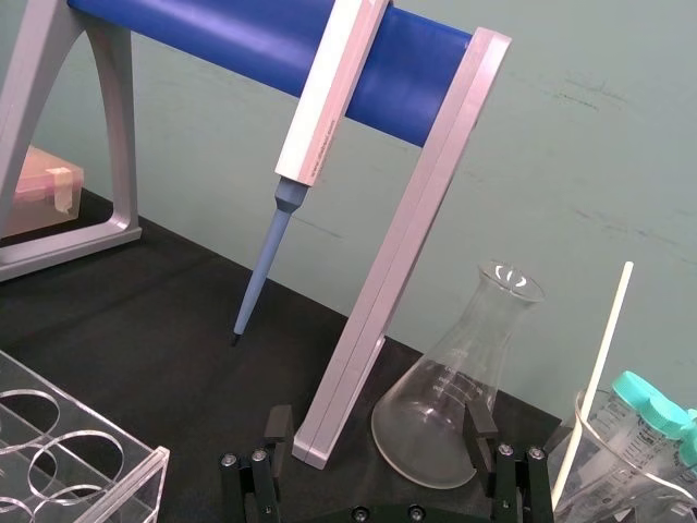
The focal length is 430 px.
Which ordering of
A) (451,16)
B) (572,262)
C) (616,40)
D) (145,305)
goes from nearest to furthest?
(145,305) → (616,40) → (451,16) → (572,262)

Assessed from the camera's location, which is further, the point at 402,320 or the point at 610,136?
the point at 402,320

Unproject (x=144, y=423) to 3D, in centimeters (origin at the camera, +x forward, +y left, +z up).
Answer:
(26.6, 13.0, -9.7)

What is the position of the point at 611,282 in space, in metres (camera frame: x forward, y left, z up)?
(0.595, -0.362, -0.020)

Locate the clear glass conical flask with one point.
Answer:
(447, 414)

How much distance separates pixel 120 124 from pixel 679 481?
1.565ft

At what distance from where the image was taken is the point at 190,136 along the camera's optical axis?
2.462 ft

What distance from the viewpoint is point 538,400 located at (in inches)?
27.05

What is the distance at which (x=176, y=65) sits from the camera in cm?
71.1

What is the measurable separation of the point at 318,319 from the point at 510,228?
33.8 centimetres

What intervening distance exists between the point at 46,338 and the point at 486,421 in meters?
0.298

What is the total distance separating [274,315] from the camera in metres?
0.413

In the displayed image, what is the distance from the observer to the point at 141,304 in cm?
36.2

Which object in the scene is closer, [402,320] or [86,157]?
[402,320]

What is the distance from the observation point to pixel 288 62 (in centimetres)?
25.7

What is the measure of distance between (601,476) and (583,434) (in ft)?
0.078

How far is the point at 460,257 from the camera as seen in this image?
0.653 m

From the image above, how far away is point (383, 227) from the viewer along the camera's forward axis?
684mm
